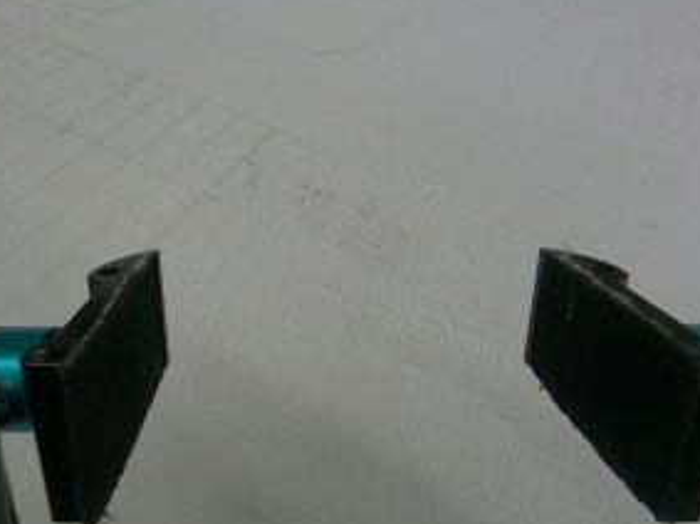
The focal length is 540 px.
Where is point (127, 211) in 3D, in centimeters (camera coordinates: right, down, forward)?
(-8.2, -1.9, 19.0)

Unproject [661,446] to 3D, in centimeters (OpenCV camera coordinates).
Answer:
(4.0, 2.4, 7.4)

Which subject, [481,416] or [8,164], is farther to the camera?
[8,164]

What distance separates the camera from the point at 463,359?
16.1cm

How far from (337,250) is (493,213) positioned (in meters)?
0.060

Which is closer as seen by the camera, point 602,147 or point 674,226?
point 674,226

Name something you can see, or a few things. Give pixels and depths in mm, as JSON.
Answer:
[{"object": "bare white gridded mat", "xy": [325, 117], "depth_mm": 232}]

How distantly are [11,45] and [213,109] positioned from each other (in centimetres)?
12.7

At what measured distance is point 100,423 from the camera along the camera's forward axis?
71mm

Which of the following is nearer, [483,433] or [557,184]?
[483,433]

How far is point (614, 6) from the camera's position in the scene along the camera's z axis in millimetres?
314

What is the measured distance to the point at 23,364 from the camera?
0.062 metres

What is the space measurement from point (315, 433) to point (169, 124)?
0.148 metres

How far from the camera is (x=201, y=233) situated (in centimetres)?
18.6

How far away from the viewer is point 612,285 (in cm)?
8.6

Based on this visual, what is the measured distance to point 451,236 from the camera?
192 millimetres

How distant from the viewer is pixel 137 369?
0.087 meters
